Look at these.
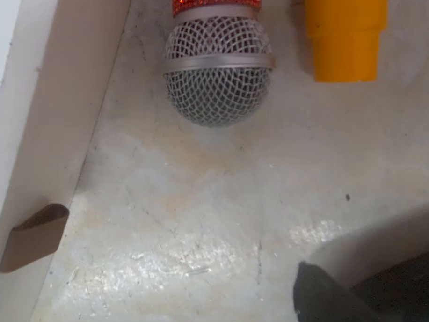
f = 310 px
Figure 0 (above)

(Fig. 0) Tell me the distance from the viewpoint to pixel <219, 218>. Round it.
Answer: 19 centimetres
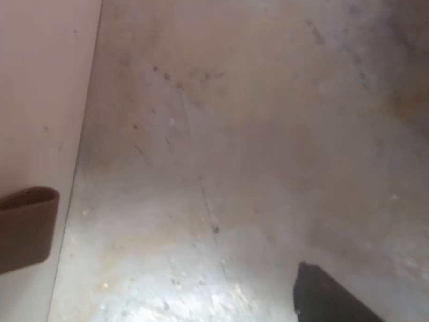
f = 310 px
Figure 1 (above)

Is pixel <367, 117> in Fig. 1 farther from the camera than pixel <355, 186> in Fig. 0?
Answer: no
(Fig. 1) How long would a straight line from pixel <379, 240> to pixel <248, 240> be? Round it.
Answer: 4 centimetres
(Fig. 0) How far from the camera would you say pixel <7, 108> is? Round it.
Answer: 10 centimetres
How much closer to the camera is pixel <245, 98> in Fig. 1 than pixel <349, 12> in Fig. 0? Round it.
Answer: 3 centimetres
